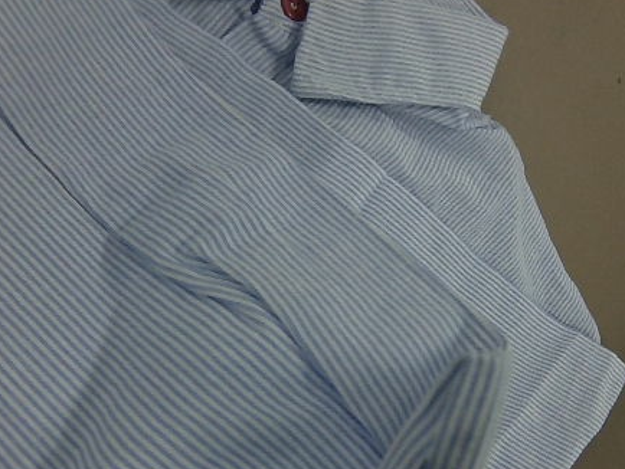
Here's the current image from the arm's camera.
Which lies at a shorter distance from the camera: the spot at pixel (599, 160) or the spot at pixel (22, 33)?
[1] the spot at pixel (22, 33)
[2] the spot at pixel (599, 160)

1

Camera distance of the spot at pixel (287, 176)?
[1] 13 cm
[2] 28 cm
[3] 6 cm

2

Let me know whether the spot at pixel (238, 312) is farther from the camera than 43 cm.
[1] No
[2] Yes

1

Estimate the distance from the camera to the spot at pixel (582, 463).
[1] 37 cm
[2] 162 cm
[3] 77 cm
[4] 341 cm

1

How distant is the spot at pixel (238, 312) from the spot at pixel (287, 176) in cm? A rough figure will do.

6 cm

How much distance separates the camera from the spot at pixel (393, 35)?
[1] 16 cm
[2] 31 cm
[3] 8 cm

2

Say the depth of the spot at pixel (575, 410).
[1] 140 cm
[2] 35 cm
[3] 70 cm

2

